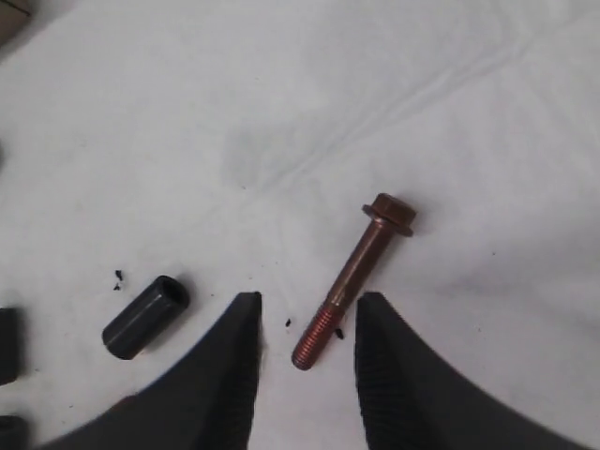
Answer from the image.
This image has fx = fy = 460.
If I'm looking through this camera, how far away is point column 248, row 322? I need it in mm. 102 mm
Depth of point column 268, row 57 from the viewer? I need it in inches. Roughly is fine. 8 in
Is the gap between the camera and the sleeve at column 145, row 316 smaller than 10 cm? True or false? false
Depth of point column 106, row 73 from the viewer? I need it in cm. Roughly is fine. 21 cm
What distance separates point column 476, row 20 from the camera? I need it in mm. 171 mm
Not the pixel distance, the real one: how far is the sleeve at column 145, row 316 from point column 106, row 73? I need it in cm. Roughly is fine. 11 cm
